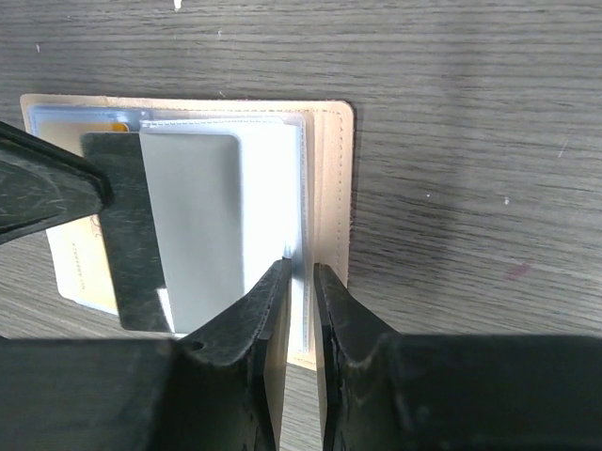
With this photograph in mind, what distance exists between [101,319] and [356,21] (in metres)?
0.19

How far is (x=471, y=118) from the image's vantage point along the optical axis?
121mm

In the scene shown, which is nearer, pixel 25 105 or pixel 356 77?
pixel 356 77

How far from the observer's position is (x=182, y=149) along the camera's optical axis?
145mm

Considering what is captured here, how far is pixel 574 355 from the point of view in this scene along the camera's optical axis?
32 millimetres

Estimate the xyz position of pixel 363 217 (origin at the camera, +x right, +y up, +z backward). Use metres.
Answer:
(0.022, 0.003, -0.142)

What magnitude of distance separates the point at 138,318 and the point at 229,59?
0.369ft

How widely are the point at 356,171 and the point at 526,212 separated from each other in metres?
0.05

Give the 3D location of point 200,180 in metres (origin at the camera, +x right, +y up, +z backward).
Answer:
(-0.036, 0.016, -0.149)

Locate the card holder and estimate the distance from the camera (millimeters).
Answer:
(333,188), 142 millimeters

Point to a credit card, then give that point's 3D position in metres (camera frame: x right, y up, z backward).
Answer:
(192,226), at (-0.041, -0.001, -0.155)

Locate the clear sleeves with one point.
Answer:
[277, 179]

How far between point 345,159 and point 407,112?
25mm

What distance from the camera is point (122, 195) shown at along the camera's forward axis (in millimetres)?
152

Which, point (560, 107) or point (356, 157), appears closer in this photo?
point (560, 107)

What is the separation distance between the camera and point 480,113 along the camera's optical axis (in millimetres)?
119

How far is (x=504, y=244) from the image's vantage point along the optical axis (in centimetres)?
12.6

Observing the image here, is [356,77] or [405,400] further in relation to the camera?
[356,77]

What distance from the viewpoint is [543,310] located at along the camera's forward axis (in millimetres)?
126

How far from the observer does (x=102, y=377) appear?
0.03m
